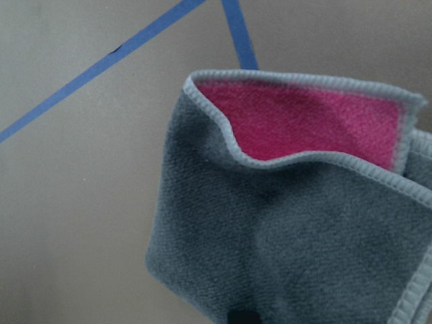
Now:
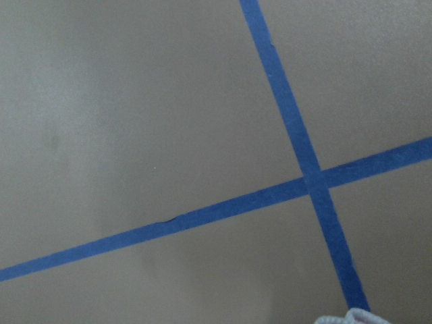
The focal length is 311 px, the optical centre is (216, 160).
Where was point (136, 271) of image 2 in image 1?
[94, 100]
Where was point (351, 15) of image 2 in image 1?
out of view
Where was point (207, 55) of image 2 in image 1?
out of view
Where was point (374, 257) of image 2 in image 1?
[267, 33]
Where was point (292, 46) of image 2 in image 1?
out of view
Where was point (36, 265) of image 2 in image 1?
[28, 117]
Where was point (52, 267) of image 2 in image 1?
[39, 115]
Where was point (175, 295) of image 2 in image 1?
[121, 112]
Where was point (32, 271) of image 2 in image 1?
[26, 122]
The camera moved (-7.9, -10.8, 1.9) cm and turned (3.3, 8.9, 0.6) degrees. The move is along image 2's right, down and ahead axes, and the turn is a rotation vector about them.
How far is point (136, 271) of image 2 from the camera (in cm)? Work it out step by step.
Match in image 1: (94, 100)
Lens distortion: small
Without the rotation = (94, 100) rotated by (-3.3, -8.9, -0.6) degrees = (35, 116)
Disparity in y = 116 − 271 = -155 px
Pixels from centre = 116 − 160 = -44 px
Depth = (focal length × move down − pixels from centre × move ahead) / disparity = (311 × (-10.8) − (-44) × 1.9) / (-155) = (-3358.8 − (-83.6)) / (-155) = -3275.2 / (-155) = 21.1 cm
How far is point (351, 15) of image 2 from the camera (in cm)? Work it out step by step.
Match in image 1: out of view, so can't triangulate
Depth by eye ≈ 16.5 cm
